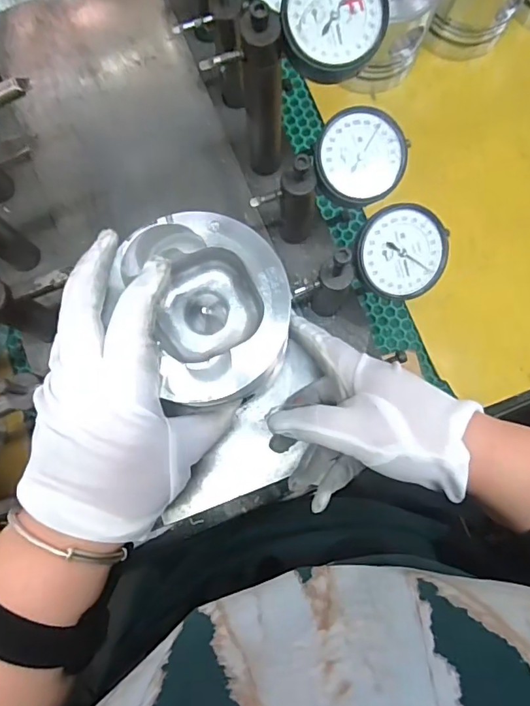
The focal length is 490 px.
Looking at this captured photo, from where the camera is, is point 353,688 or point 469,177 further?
point 469,177

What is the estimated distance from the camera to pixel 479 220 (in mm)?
521

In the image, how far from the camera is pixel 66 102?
0.403 meters

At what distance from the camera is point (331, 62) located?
0.904 feet

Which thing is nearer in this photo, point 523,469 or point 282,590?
point 282,590

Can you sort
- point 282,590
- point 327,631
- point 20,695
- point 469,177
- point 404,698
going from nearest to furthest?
1. point 404,698
2. point 327,631
3. point 282,590
4. point 20,695
5. point 469,177

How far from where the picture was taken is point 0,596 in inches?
9.07

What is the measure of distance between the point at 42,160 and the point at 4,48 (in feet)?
0.334

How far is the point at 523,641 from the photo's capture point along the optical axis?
0.140m

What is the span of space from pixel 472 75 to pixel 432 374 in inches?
13.18

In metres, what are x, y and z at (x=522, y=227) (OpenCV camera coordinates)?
(0.261, -0.126, 0.517)

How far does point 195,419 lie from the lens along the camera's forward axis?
27.6 cm

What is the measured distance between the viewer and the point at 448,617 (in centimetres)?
15.5

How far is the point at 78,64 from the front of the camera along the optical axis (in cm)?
40.6

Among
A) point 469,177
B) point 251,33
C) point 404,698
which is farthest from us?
point 469,177

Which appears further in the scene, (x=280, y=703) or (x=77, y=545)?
(x=77, y=545)

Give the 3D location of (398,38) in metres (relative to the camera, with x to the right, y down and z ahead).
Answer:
(0.127, -0.297, 0.494)

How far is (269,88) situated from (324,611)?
0.283 metres

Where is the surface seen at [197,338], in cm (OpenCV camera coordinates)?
(-3.7, -0.7, 27.3)

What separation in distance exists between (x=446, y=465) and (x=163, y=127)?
0.324 m

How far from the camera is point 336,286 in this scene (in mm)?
304

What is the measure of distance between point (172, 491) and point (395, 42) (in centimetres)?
47.0

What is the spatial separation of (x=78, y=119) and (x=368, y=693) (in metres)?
0.425
